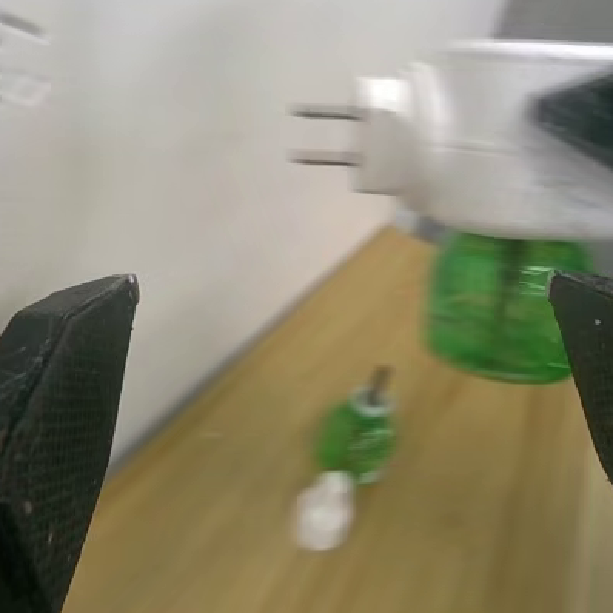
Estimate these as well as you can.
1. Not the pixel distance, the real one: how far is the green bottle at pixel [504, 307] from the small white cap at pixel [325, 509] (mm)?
~190 mm
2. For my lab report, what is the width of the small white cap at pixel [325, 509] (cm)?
~3.0 cm
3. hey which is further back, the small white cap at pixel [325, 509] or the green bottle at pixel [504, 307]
the small white cap
